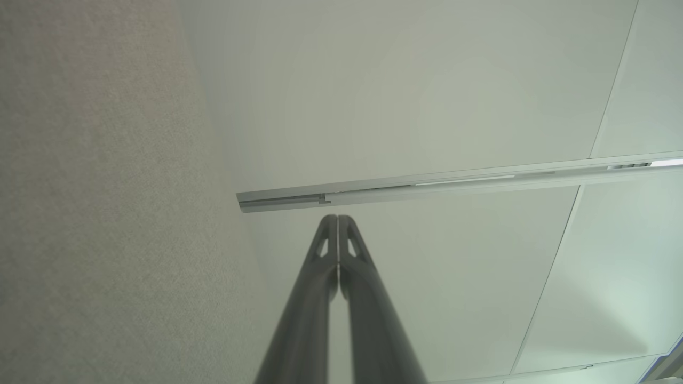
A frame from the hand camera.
Prompt: Identify the one closer to the camera: the surface at 201,359 or the surface at 283,223.
A. the surface at 283,223 B. the surface at 201,359
Response: B

Prompt: I'm trying to tell which is farther from the camera, the surface at 371,116 or the surface at 542,354.
A. the surface at 371,116 B. the surface at 542,354
Response: B

Prompt: Please tell me the depth of the surface at 280,49 as seen from the camera.
A. 0.288 meters B. 1.034 meters C. 0.546 meters
Response: C

Prompt: In this photo, does the surface at 461,76 lie less than 0.2 meters from the point the shot was taken from?
A. Yes B. No
Response: B

